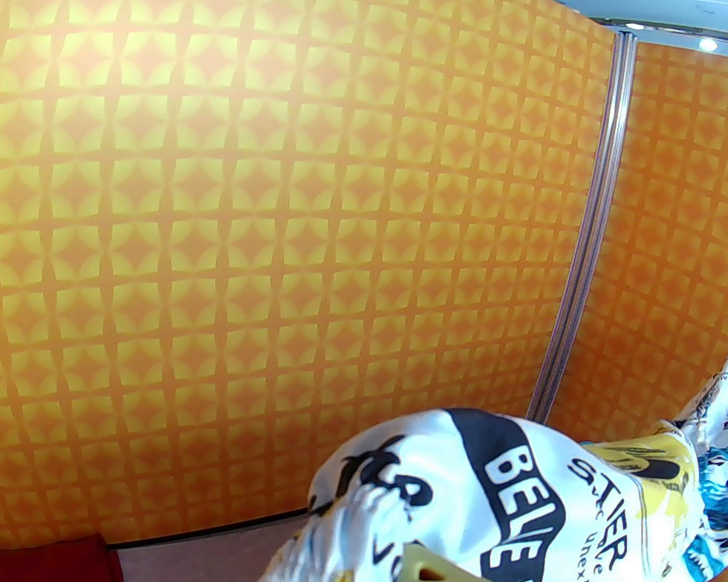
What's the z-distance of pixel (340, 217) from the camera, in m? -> around 0.655 m
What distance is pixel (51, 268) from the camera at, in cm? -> around 49.4 cm
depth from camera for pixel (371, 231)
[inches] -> around 27.0 in
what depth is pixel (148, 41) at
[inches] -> around 17.9 in
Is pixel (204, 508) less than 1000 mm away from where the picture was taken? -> yes
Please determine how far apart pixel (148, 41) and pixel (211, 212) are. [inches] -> around 8.8 in
